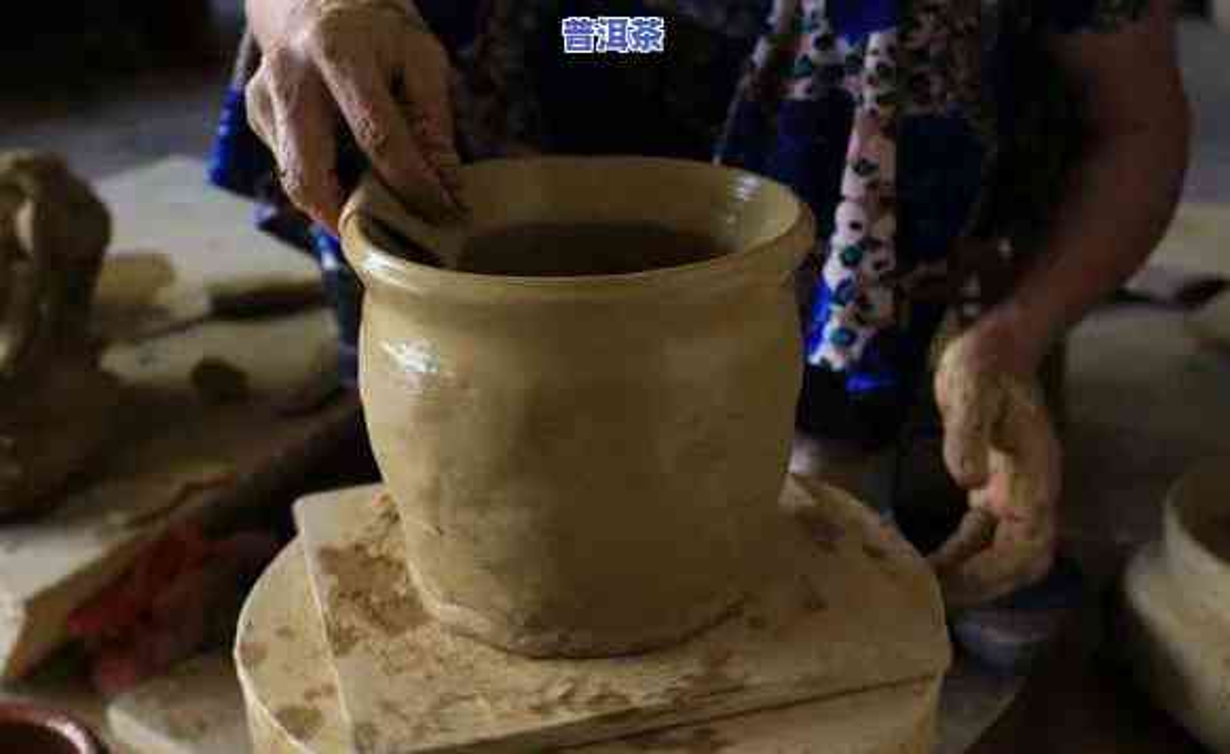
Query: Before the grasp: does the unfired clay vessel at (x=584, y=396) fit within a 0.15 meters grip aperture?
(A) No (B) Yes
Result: (A)
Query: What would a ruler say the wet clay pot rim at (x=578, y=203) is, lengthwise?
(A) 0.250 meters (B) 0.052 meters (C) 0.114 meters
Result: (A)
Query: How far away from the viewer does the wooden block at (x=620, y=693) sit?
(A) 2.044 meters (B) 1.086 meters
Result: (B)
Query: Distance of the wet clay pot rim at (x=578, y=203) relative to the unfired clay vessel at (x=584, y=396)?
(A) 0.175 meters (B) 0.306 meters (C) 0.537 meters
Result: (A)
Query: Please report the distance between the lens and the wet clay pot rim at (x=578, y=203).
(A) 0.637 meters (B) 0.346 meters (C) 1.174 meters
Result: (C)
